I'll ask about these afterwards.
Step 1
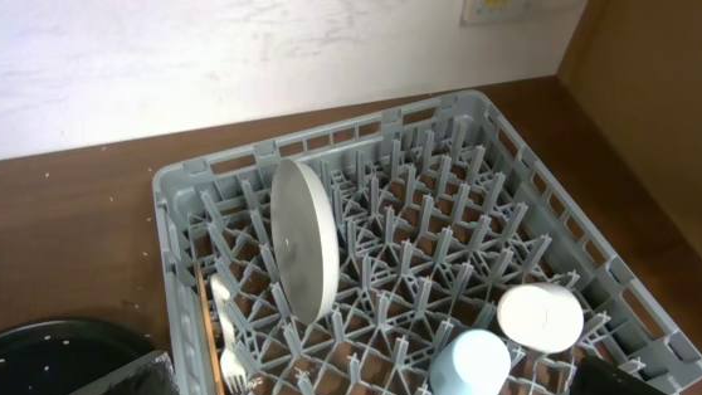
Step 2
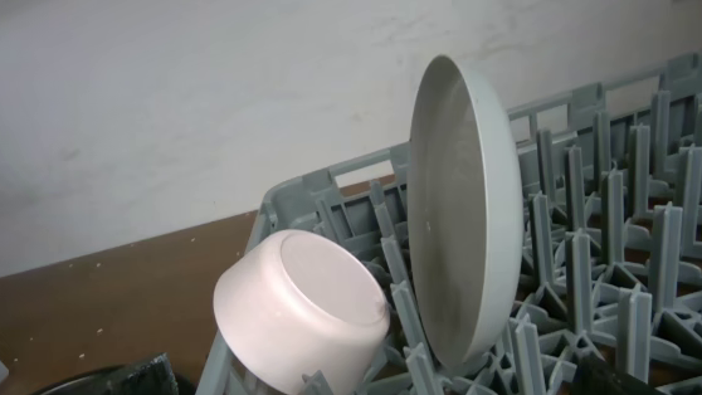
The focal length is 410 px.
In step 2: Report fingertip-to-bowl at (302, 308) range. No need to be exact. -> 13 cm
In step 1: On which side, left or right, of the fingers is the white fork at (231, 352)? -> Left
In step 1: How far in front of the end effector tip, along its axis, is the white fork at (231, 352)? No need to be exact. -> 30 cm
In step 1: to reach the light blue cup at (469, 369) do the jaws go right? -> Yes
